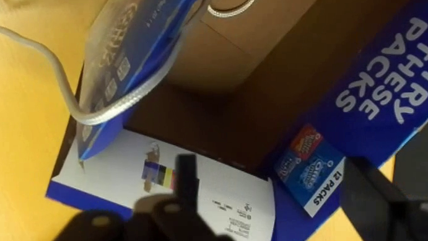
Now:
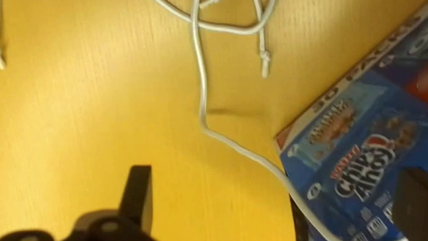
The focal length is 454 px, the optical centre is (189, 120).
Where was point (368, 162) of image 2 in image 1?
[122, 23]
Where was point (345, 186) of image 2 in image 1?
[104, 56]
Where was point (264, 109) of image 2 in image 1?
out of view
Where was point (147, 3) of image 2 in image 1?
out of view
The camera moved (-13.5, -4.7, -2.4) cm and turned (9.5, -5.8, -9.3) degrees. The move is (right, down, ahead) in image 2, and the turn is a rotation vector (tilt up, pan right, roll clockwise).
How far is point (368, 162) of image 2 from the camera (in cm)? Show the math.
Match in image 1: (122, 23)
Lens distortion: small
With the camera's turn undone = (122, 23) rotated by (-9.5, 5.8, 9.3) degrees = (179, 94)
Disparity in x = 179 - 368 = -189 px
Pixels from centre = 179 - 189 = -10 px
Depth = (focal length * move right - pixels from centre * move ahead) / disparity = (454 * (-13.5) - (-10) * (-2.4)) / (-189) = (-6129 - 24) / (-189) = -6153 / (-189) = 32.6 cm
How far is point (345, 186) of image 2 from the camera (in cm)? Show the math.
Match in image 1: (104, 56)
Lens distortion: small
With the camera's turn undone = (104, 56) rotated by (-9.5, 5.8, 9.3) degrees = (157, 123)
Disparity in x = 157 - 345 = -188 px
Pixels from centre = 157 - 189 = -32 px
Depth = (focal length * move right - pixels from centre * move ahead) / disparity = (454 * (-13.5) - (-32) * (-2.4)) / (-188) = (-6129 - 76.8) / (-188) = -6205.8 / (-188) = 33.0 cm
